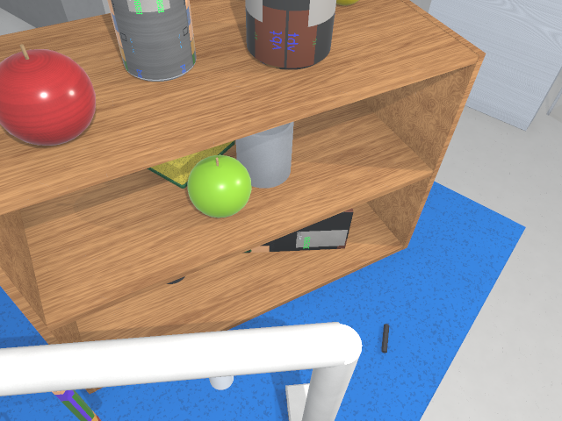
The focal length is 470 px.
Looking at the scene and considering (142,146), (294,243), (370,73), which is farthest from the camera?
(294,243)

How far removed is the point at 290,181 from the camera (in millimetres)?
569

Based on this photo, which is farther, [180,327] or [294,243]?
[294,243]

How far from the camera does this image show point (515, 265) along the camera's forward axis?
1.669 m

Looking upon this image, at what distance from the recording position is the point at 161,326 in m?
0.615

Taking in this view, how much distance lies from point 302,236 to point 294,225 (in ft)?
0.493

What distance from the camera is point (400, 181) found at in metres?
0.574

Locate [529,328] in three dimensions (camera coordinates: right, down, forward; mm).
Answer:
(804, 382, 1511)

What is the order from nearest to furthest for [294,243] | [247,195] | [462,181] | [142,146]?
[142,146]
[247,195]
[294,243]
[462,181]

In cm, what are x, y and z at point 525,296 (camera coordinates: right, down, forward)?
(82.9, 29.3, 158.6)

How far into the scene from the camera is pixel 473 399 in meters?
1.359

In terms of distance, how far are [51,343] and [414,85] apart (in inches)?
19.25

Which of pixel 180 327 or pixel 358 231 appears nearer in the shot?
pixel 180 327

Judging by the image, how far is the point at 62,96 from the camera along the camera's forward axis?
322 millimetres

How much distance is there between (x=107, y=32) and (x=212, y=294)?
354mm

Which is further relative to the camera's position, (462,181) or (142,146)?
(462,181)

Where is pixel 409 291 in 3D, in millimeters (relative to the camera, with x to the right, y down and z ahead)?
(184, 116, 670)

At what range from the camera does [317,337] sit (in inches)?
11.12

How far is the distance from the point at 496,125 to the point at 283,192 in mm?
1935

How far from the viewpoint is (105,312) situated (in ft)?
2.052

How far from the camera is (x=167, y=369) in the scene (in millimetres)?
272

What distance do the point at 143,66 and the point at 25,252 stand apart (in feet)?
0.746

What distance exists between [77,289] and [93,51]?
0.764 feet
